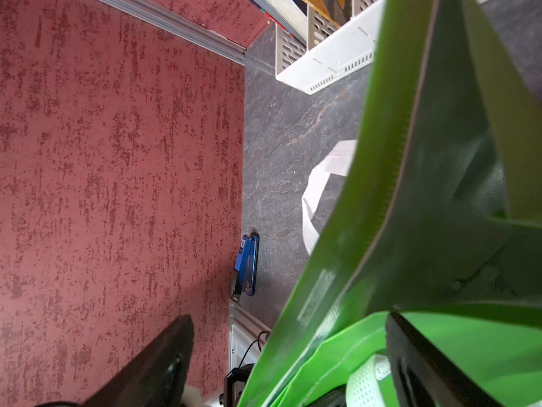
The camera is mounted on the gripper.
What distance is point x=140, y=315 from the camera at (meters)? 0.591 meters.
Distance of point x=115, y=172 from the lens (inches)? 22.1 inches.
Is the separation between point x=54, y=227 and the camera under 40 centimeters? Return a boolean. False
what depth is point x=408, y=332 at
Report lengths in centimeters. 8.1 centimeters.
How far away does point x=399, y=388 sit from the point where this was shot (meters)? 0.083 meters.
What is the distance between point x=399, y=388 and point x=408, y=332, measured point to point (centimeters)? 2.0 centimeters.
